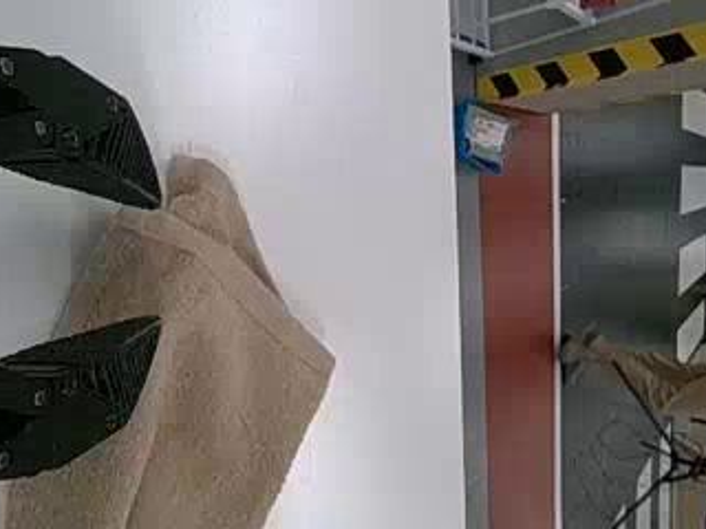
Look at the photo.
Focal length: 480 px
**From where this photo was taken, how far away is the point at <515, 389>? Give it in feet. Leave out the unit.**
8.1

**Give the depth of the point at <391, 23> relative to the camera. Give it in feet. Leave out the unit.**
1.2

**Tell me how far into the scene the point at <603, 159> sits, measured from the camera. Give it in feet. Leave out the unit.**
11.2

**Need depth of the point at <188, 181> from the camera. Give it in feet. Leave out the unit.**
0.8

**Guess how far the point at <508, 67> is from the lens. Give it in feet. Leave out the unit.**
6.3

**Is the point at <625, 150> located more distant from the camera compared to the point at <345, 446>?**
yes

